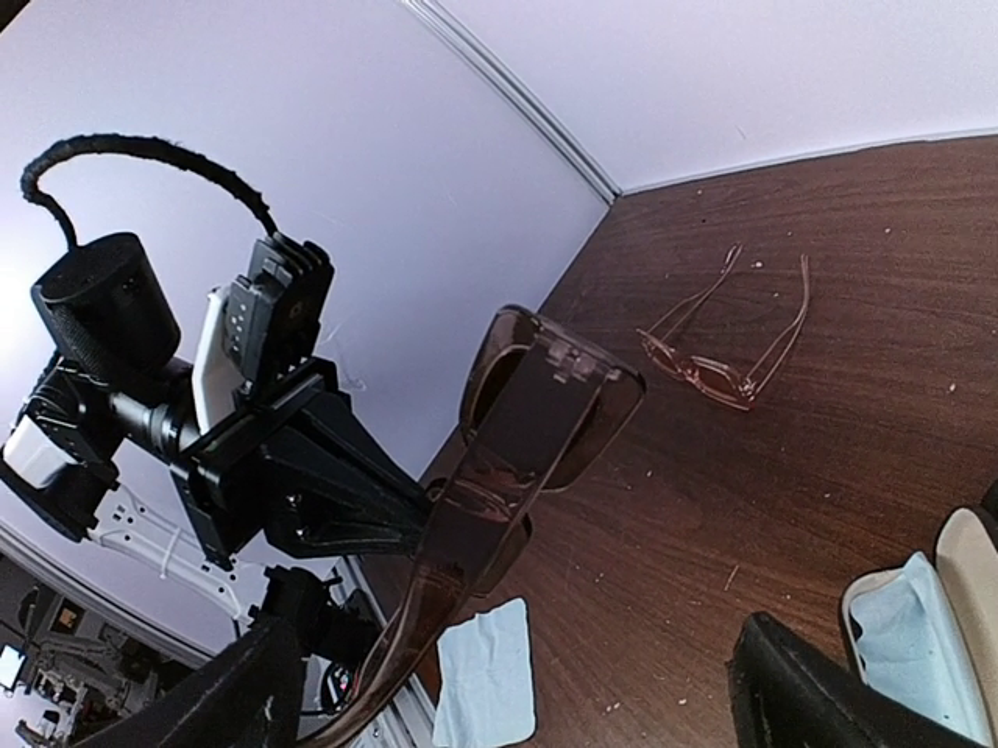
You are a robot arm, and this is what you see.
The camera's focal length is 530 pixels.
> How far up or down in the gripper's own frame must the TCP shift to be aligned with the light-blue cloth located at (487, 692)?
down: 32.1 cm
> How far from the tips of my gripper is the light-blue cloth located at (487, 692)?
37.2 cm
